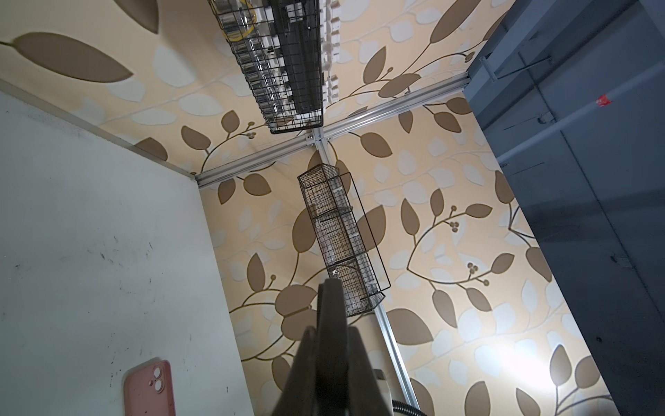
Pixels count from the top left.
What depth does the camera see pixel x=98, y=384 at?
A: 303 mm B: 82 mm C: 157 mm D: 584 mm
A
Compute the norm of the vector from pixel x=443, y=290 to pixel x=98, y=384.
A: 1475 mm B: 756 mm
B
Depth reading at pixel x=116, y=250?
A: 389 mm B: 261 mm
A
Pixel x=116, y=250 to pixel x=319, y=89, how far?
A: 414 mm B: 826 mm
A
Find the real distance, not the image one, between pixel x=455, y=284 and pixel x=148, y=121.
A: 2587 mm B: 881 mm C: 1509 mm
B
